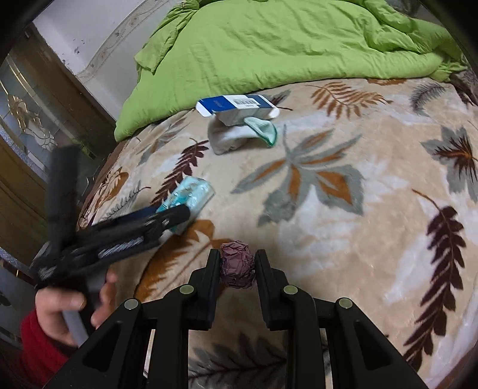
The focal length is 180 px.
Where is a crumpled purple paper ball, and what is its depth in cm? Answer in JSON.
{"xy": [237, 269], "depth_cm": 11.2}
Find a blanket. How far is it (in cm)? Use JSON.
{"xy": [344, 239], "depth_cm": 13.6}
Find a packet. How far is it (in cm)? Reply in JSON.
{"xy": [195, 191], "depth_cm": 22.9}
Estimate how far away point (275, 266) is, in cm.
15.1
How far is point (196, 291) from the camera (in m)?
0.076
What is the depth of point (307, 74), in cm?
29.4
